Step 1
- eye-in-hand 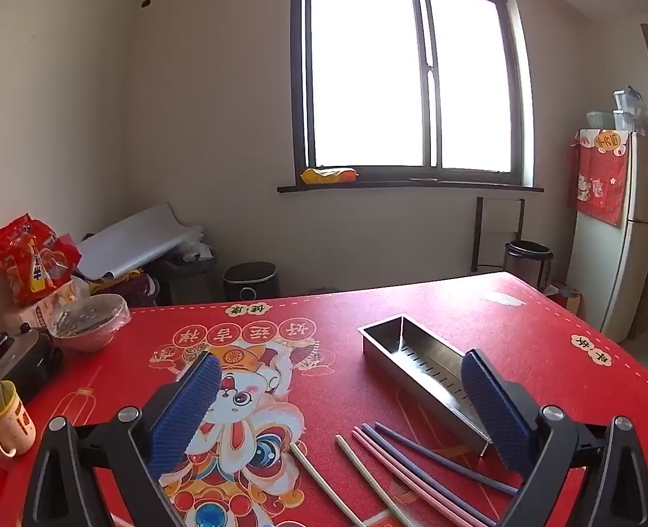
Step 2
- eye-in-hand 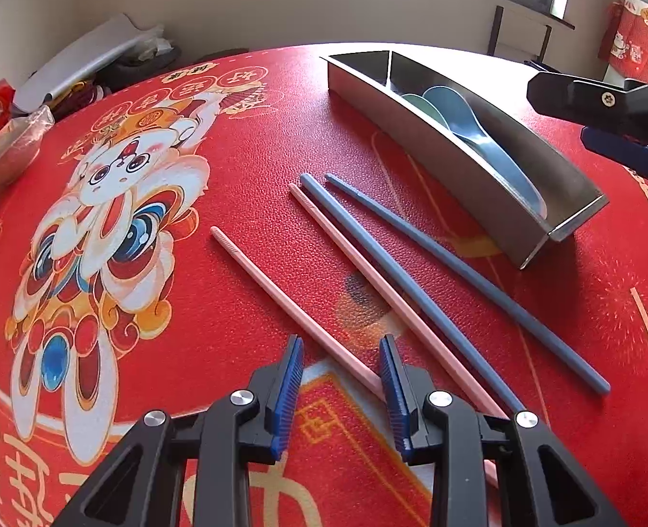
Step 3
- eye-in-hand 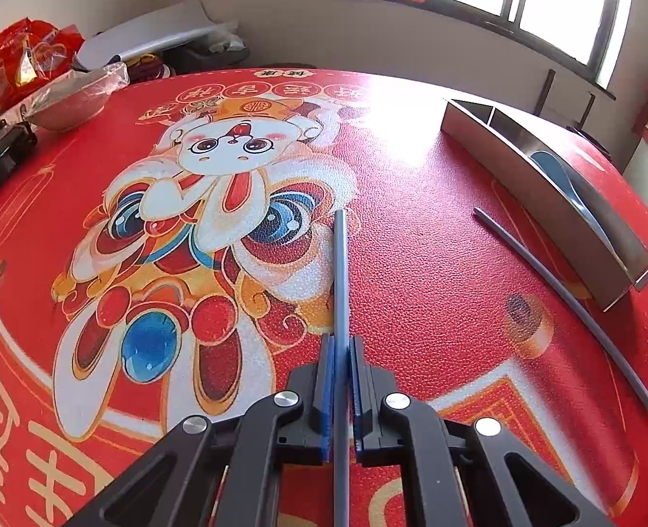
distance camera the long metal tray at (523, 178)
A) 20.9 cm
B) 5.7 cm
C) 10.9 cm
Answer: A
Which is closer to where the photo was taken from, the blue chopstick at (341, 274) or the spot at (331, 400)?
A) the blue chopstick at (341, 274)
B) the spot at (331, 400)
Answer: B
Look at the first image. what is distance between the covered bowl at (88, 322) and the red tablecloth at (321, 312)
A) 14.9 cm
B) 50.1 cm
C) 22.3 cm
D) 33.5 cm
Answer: B
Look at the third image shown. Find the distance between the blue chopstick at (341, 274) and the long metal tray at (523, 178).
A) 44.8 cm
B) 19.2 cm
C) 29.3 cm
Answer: B
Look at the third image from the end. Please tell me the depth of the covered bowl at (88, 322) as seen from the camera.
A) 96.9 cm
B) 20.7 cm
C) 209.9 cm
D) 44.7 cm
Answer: D
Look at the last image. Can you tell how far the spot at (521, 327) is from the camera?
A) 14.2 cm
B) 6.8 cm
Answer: A
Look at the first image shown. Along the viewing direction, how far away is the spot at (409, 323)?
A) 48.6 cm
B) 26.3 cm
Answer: A
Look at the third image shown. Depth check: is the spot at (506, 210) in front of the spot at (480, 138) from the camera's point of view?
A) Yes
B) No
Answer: A
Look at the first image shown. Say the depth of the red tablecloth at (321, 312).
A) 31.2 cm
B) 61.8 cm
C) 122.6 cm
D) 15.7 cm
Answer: B
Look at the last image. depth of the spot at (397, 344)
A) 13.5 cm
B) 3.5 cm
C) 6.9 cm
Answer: A
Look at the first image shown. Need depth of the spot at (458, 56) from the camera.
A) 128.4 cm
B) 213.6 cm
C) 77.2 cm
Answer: A
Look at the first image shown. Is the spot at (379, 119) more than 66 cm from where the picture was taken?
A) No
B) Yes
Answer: B
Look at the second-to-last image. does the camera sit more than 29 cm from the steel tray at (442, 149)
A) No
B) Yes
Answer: A
